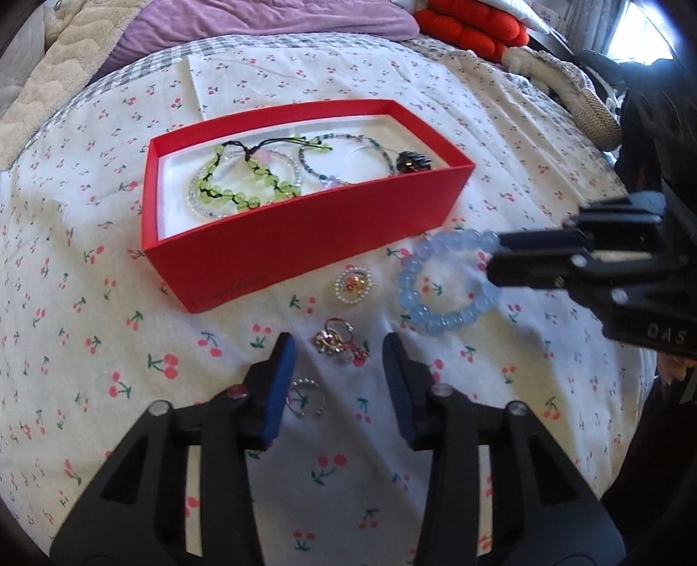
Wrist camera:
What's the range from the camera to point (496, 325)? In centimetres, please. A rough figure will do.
Approximately 15 cm.
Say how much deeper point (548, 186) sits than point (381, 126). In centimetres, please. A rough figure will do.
Approximately 6 cm.
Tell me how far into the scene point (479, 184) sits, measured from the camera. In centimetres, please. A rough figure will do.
Approximately 22 cm.
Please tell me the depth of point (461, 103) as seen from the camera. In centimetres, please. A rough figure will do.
Approximately 30 cm.
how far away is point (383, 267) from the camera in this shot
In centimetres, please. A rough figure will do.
Approximately 16 cm.
